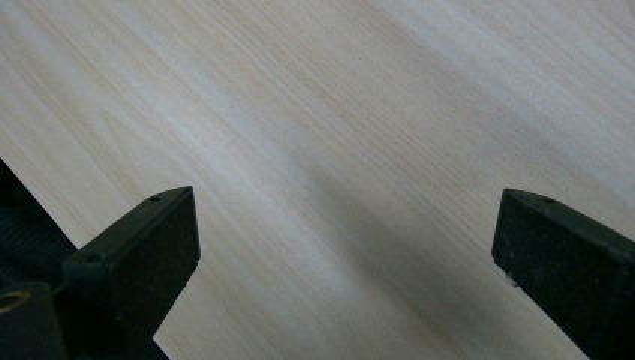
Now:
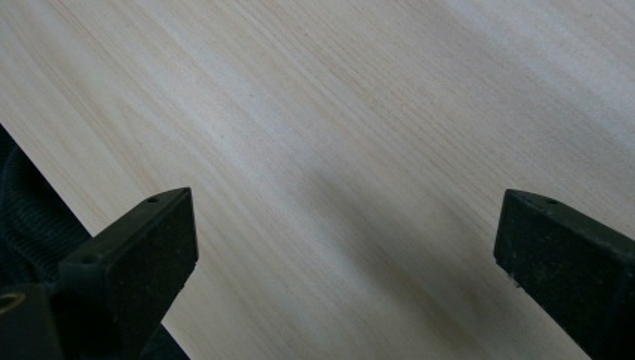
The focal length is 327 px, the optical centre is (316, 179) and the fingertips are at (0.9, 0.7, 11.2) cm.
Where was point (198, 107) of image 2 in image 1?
[181, 117]
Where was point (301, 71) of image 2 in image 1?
[278, 84]
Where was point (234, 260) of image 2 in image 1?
[215, 261]
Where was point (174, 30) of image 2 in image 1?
[159, 47]
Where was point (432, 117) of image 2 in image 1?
[395, 124]
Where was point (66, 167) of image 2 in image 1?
[49, 177]
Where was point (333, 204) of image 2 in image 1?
[308, 205]
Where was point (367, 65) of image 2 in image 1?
[337, 78]
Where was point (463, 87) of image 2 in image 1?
[421, 98]
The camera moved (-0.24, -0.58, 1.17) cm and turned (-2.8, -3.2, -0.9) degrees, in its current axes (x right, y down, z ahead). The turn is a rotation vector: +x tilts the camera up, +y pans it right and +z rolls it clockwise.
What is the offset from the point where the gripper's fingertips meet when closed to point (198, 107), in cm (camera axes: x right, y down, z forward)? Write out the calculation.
In image 1: (181, 117)
Lens distortion: small
Without the rotation = (181, 117) rotated by (2.8, 3.2, 0.9) degrees = (202, 100)
Shift in y = 100 - 107 = -7 px, too small to triangulate
Depth: about 14.9 cm
Right of the camera = (x - centre x) * depth / focal length = (198 - 316) * 14.9 / 327 = -5.4 cm
Down from the camera = (y - centre y) * depth / focal length = (107 - 179) * 14.9 / 327 = -3.3 cm
From the fingertips = (right, down, depth) - fingertips = (-5.4, -3.3, 14.9) - (0.9, 0.7, 11.2) = (-6.3, -4.0, 3.7) cm
Between the fingers? no
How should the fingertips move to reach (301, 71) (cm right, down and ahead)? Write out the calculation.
In image 1: (278, 84)
Lens distortion: small
Without the rotation = (278, 84) rotated by (2.8, 3.2, 0.9) degrees = (298, 66)
Shift in y = 66 - 71 = -5 px, too small to triangulate
Depth: about 13.4 cm
Right of the camera = (x - centre x) * depth / focal length = (301 - 316) * 13.4 / 327 = -0.6 cm
Down from the camera = (y - centre y) * depth / focal length = (71 - 179) * 13.4 / 327 = -4.4 cm
From the fingertips = (right, down, depth) - fingertips = (-0.6, -4.4, 13.4) - (0.9, 0.7, 11.2) = (-1.5, -5.1, 2.2) cm
Between the fingers? no
